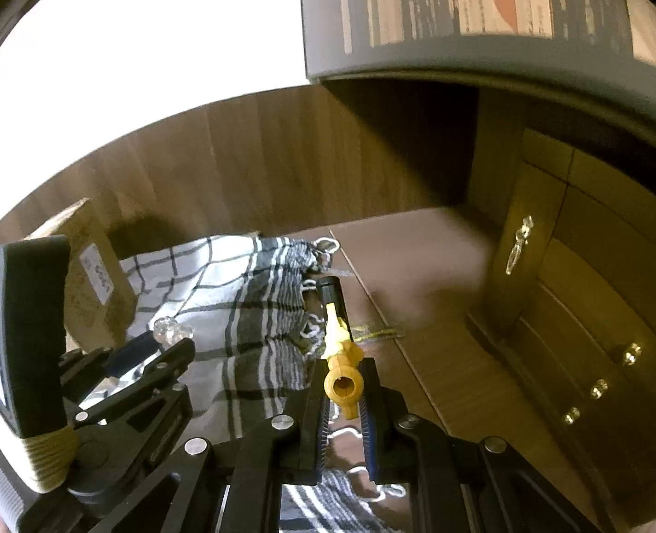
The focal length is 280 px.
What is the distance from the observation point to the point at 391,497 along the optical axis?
13.5 cm

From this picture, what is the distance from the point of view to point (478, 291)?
0.289 m

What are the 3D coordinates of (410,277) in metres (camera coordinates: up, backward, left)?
(-0.012, -0.317, -0.095)

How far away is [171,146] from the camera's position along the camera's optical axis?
0.292m

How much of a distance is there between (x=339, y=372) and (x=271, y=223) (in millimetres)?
333

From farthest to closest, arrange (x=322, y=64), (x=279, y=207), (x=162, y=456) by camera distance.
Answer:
(x=279, y=207), (x=322, y=64), (x=162, y=456)

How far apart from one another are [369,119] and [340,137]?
0.154 feet

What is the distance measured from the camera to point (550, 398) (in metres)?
0.151

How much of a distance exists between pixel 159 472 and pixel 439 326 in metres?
0.258

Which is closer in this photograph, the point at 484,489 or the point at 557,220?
the point at 484,489

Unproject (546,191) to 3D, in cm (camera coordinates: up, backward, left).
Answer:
(5.1, -13.4, -13.3)

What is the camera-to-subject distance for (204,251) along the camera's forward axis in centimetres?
34.9

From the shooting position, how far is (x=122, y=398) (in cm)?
9.4

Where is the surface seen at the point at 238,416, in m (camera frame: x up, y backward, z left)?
(-0.107, -0.179, 0.067)

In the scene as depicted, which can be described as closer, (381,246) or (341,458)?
(341,458)

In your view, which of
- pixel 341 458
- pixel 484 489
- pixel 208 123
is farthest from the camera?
pixel 208 123

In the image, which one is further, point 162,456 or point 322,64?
point 322,64

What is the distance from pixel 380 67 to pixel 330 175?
0.219 metres

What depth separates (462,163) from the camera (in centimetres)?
42.2

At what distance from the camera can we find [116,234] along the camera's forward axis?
322mm

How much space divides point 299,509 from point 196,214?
0.353 meters

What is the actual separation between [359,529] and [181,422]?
12.1 centimetres

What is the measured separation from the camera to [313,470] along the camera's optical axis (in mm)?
56
